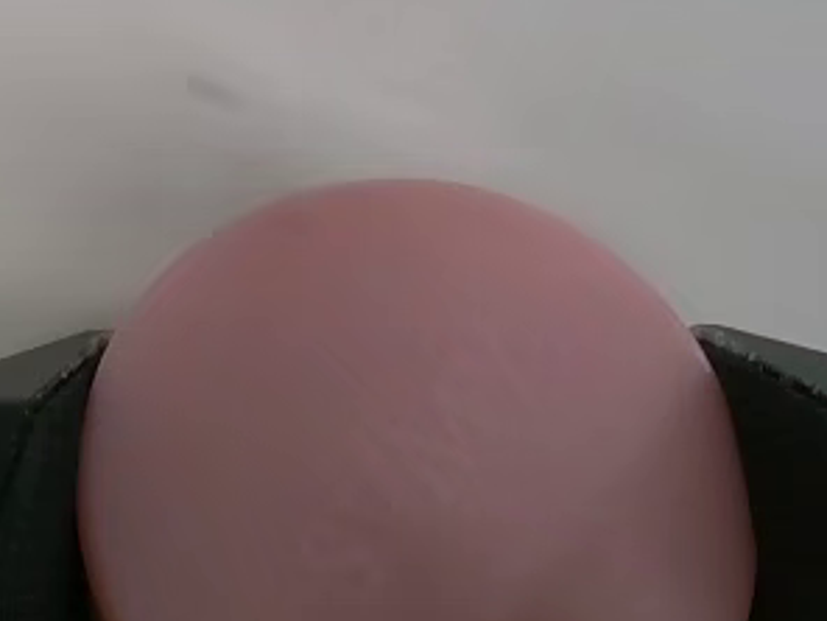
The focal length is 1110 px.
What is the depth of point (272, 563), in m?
0.075
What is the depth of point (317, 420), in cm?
8.1
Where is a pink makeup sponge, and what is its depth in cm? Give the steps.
Pixel: (417, 513)
Edges: (94, 585), (734, 450)
Span in the image = sqrt((734 - 94)^2 + (585 - 450)^2) = 654 px
Actual span: about 4.8 cm
Depth = focal length * actual span / span in the image = 1110 * 4.8 / 654 = 8.1 cm
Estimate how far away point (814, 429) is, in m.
0.073
